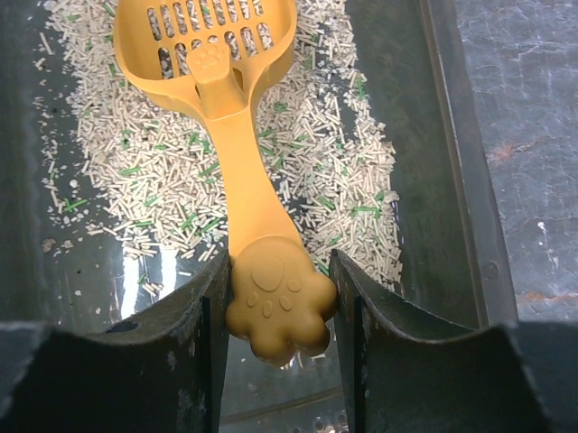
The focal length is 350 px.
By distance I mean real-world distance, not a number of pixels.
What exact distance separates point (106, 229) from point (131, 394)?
0.181 meters

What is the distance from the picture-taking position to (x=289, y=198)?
0.222 metres

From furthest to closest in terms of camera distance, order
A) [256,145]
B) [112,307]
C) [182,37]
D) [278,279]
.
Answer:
1. [182,37]
2. [112,307]
3. [256,145]
4. [278,279]

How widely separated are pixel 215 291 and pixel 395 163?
0.531 feet

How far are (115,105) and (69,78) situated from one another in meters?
0.036

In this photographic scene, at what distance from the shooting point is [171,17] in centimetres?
22.2

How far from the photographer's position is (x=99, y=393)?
4.7cm

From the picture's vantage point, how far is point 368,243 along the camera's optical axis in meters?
0.222

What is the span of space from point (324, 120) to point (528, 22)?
0.572 ft

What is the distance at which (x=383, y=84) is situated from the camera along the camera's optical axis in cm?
23.7

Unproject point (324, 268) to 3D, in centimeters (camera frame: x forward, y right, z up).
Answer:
(21.9, 2.3, -3.2)

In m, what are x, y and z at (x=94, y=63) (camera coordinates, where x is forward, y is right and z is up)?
(0.224, -0.124, 0.098)

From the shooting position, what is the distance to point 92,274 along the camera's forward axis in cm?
21.0

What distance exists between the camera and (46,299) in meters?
0.204

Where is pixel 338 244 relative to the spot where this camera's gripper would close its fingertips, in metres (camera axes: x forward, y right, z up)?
(0.071, 0.034, 0.001)

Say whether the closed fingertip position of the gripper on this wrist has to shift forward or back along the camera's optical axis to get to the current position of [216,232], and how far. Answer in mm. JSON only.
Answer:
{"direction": "forward", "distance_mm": 67}

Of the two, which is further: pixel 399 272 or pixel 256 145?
pixel 399 272

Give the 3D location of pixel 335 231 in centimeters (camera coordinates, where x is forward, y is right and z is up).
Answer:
(22.1, 3.0, -0.9)

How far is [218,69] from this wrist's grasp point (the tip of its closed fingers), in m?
0.087

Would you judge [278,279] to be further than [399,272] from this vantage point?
No

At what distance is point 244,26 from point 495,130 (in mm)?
186

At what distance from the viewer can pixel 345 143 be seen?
0.754ft

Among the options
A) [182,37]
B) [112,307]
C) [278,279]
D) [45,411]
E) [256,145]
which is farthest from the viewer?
[182,37]

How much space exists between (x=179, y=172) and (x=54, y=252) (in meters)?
0.088

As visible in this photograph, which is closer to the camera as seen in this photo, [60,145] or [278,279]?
[278,279]

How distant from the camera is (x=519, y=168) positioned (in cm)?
24.2

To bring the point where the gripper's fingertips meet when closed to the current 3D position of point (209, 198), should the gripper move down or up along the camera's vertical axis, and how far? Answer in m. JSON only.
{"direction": "up", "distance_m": 0.029}
